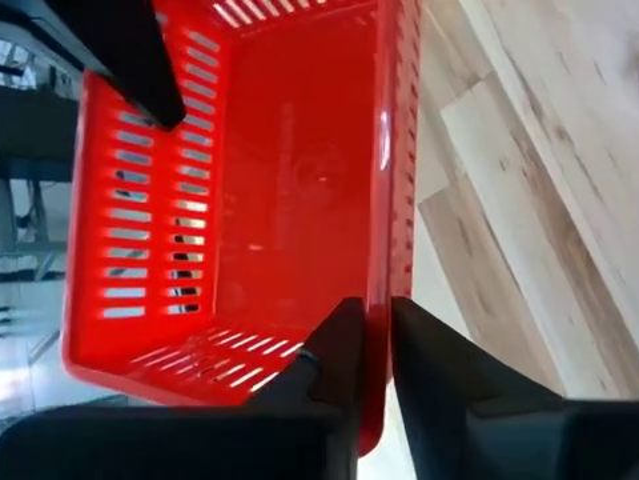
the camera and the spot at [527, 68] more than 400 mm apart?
No
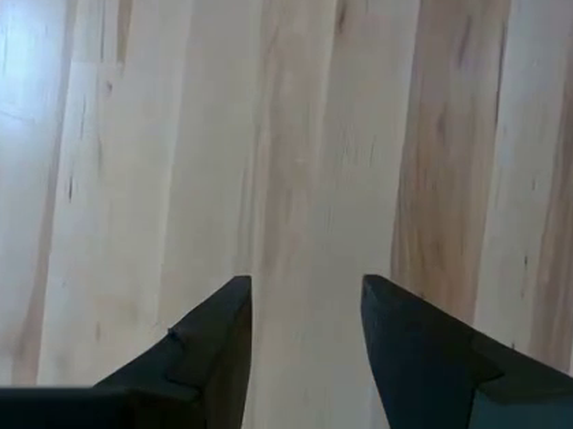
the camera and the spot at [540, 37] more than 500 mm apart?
No
